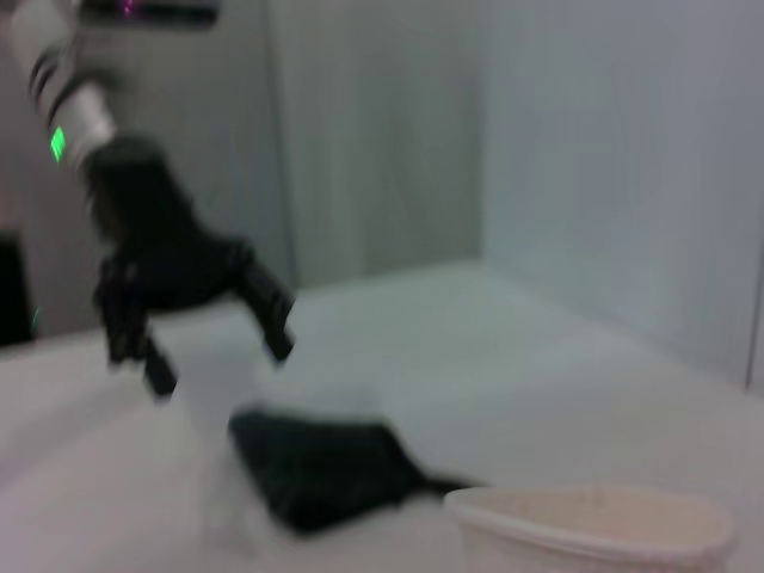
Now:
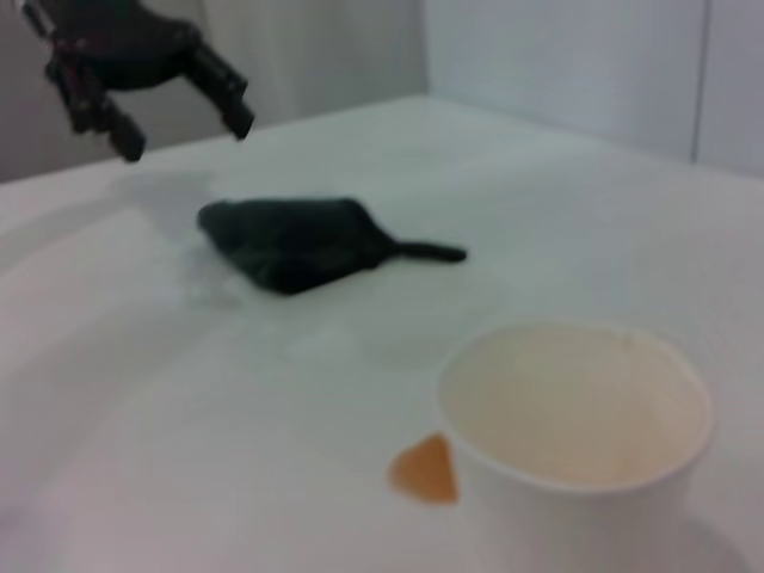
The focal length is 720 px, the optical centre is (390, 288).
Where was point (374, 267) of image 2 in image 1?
[398, 503]
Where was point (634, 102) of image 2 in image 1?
[684, 318]
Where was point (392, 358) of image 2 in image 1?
out of view
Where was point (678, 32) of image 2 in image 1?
[731, 261]
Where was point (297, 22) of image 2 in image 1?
[361, 171]
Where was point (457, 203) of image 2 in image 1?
[494, 418]
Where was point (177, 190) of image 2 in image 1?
[218, 370]
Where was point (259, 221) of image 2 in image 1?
[286, 442]
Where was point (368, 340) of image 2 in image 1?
out of view
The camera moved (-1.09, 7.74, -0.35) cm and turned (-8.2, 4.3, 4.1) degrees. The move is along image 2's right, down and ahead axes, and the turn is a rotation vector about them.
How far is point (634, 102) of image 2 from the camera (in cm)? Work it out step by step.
Match in image 1: (684, 318)
Lens distortion: small
Corrected for the turn = (684, 318) rotated by (8.2, -4.3, -4.1) degrees = (622, 196)
Disparity in y = 196 − 102 = 94 px
Pixels from centre = 196 − 288 = -92 px
Depth = (focal length × move down − pixels from centre × move ahead) ÷ disparity = (720 × 7.74 − (-92) × (-0.35)) ÷ 94 = (5572.8 − 32.2) ÷ 94 = 5540.6 ÷ 94 = 58.9 cm
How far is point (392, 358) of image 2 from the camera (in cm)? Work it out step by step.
Match in image 1: out of view, so can't triangulate
Depth ≈ 35.9 cm
